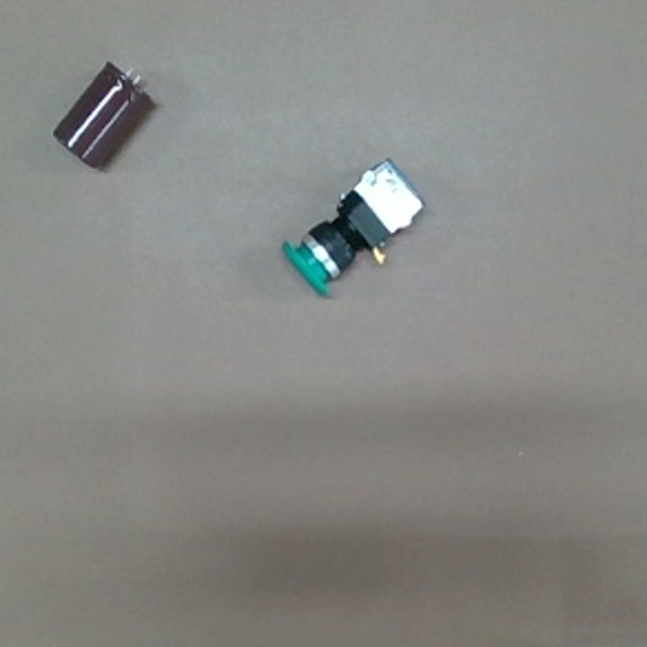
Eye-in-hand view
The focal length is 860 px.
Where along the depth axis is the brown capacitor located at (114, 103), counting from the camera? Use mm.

It's about 466 millimetres away.

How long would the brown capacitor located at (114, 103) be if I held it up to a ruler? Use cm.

I'd put the brown capacitor located at (114, 103) at 5 centimetres.

